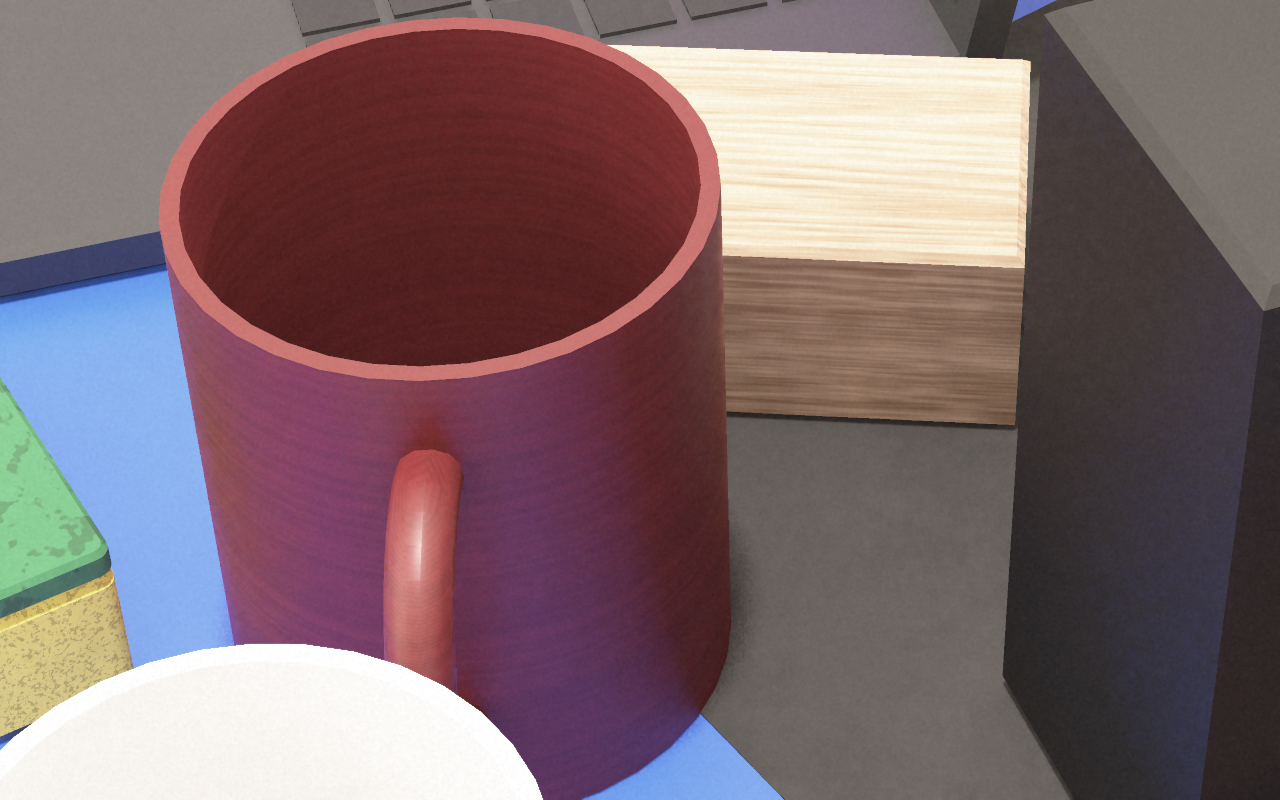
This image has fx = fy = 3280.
Question: From this vantage point, how far off is the mug at x=503, y=461?
Answer: Roughly 47.4 centimetres.

Question: Q: distance between the mug at x=503, y=461 and the block at x=866, y=228?
Answer: Roughly 11.8 centimetres.

Question: Length of the straight line joining the spot at x=298, y=764 and the spot at x=941, y=584?
Answer: Roughly 17.2 centimetres.

Question: Which lies at the greater depth: the spot at x=163, y=275 or the spot at x=302, y=640?
Answer: The spot at x=163, y=275.

